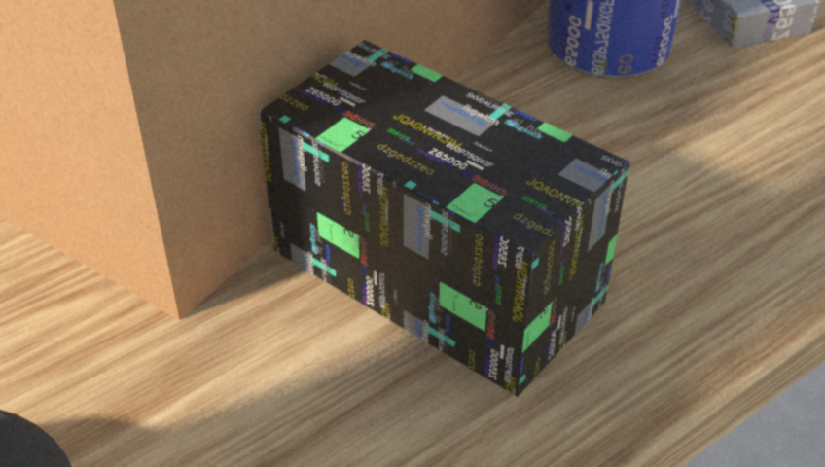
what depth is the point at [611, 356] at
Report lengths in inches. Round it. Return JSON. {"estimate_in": 17}
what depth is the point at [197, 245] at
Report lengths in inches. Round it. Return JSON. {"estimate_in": 17}
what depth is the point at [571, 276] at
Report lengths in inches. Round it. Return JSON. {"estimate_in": 16}
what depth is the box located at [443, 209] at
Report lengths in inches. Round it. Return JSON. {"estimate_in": 15}
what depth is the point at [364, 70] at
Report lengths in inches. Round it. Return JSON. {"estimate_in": 18}
